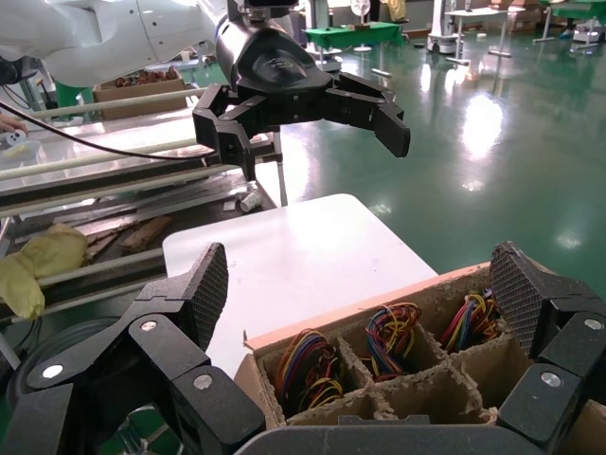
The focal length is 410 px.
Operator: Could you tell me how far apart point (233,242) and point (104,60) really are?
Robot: 0.67 m
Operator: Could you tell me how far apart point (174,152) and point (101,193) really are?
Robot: 0.27 m
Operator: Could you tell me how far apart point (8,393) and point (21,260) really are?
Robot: 0.62 m
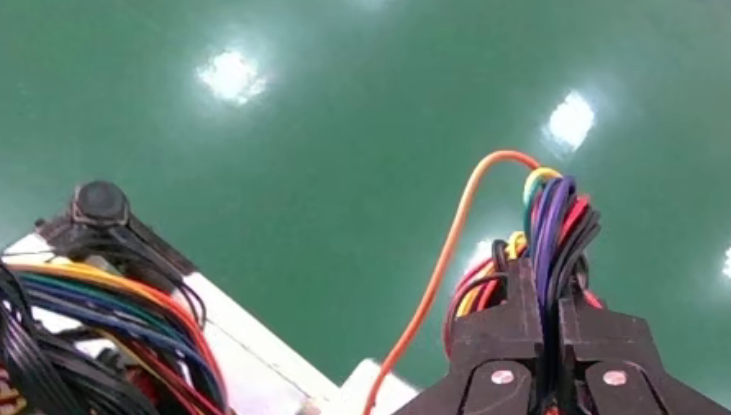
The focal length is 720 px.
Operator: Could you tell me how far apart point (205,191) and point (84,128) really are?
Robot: 0.26 m
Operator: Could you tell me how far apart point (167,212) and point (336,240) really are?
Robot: 0.36 m
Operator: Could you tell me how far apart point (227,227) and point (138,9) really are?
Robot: 0.58 m
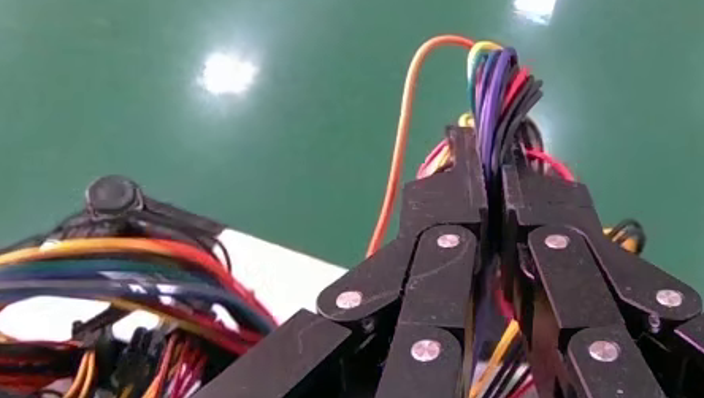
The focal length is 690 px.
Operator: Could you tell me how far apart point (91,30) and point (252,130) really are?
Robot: 0.49 m
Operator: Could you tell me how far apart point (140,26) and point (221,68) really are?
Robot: 0.24 m
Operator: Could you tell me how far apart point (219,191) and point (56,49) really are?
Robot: 0.56 m
